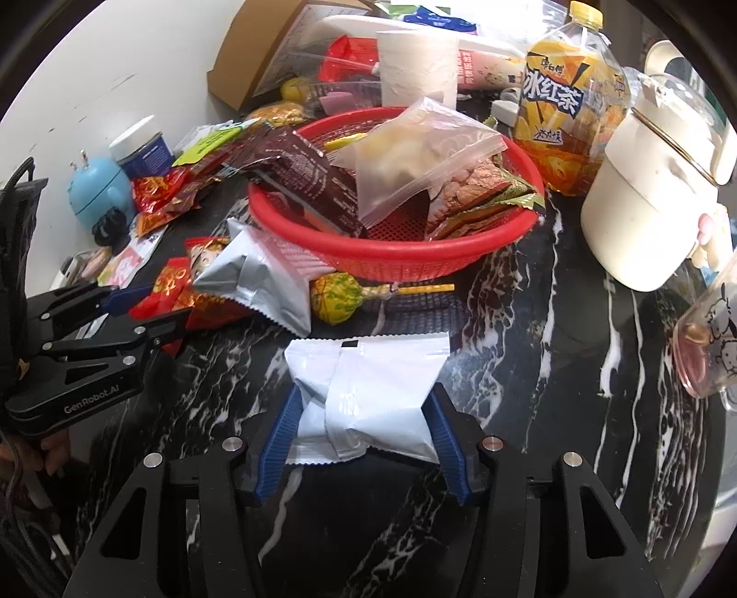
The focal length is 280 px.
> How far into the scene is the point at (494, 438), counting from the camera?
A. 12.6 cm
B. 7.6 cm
B.
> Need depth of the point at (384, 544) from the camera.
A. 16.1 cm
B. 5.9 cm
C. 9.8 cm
C.
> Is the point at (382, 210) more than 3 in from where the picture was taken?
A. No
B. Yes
B.
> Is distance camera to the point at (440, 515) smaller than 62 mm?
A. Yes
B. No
B.
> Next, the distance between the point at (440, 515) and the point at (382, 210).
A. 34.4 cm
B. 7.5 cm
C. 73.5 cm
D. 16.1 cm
D.
